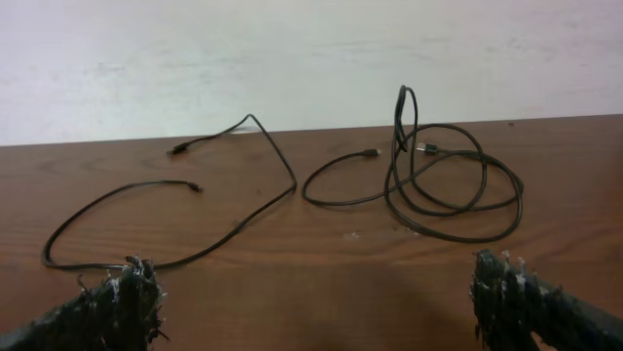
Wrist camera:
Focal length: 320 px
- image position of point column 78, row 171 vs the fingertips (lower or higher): Higher.
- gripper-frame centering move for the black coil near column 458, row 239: 16 centimetres to the right; 13 centimetres down.
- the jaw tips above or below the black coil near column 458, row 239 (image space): Below.
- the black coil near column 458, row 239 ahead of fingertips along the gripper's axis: 20 centimetres.
